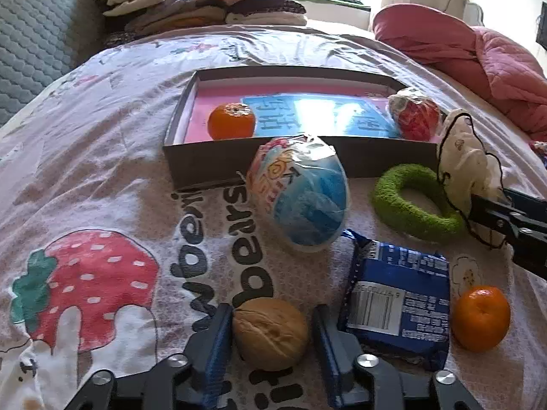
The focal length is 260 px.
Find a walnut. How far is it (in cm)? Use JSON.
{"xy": [270, 333], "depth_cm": 10.1}
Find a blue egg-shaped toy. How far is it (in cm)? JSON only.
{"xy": [301, 194], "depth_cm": 11.2}
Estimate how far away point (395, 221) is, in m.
0.148
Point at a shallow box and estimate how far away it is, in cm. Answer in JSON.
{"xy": [203, 160], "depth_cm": 16.8}
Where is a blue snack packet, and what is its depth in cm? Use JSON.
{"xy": [398, 304], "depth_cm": 10.9}
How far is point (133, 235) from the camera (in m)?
0.146
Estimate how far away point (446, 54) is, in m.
0.550
